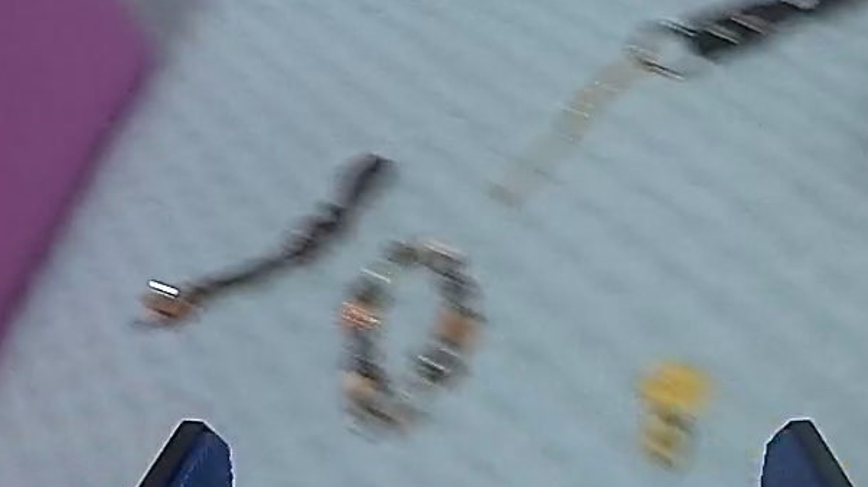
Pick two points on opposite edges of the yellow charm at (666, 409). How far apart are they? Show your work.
Actual size ≈ 3.3 cm
Endpoints: (647, 457), (686, 364)
Size in the image = √((686 - 647)² + (457 - 364)²) = 101 px
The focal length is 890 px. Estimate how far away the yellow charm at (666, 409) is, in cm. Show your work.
Distance = focal length × actual size / size in the image = 890 × 3.3 / 101 = 29.1 cm
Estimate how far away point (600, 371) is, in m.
0.29
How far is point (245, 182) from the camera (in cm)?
39.5
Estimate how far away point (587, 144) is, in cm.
35.3
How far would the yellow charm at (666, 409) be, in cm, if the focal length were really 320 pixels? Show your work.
Distance = focal length × actual size / size in the image = 320 × 3.3 / 101 = 10.5 cm
